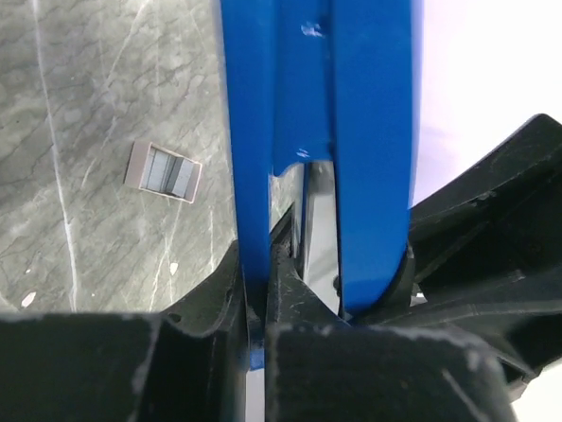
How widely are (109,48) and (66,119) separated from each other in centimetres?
4.9

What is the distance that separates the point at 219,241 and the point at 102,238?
122mm

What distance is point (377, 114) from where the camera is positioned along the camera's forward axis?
3.22 inches

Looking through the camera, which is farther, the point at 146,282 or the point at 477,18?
the point at 477,18

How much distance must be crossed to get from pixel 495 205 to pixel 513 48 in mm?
460

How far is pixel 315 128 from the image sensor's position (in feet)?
0.279

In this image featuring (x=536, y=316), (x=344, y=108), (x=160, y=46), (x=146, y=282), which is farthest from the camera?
(x=146, y=282)

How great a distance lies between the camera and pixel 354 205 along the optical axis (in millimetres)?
98

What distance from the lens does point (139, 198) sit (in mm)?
243

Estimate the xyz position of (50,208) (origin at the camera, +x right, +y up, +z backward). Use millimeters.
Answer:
(-121, 1, -191)

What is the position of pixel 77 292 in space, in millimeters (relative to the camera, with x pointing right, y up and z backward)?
(-119, -48, -213)

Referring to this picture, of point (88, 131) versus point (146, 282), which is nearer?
point (88, 131)

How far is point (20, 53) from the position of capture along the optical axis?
6.56 inches

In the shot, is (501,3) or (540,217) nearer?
(540,217)

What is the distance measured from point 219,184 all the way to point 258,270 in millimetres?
225

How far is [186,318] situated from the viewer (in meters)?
0.075

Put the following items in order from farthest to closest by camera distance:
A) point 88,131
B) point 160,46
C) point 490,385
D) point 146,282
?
1. point 146,282
2. point 160,46
3. point 88,131
4. point 490,385

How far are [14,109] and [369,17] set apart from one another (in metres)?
0.172

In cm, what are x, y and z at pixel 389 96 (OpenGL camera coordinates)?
(2.3, 2.4, -7.9)

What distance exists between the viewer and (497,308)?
0.126 metres

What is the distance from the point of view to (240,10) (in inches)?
2.54

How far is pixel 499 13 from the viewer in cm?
48.4
